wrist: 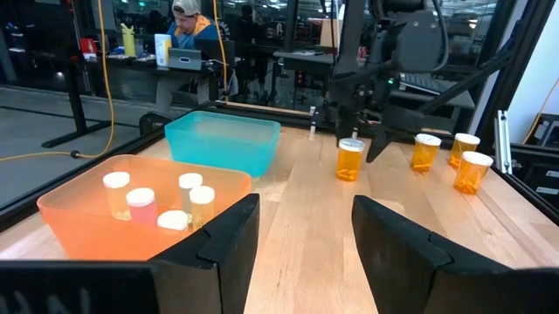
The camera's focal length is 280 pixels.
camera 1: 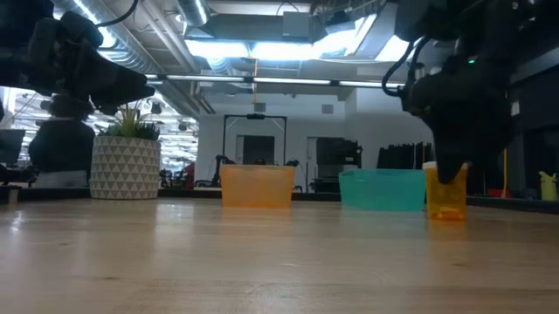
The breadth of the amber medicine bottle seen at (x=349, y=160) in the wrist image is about 4.0 centimeters.
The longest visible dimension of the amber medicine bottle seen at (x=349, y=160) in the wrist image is 7.7 centimeters.
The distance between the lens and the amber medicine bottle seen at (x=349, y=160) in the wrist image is 48.4 centimeters.
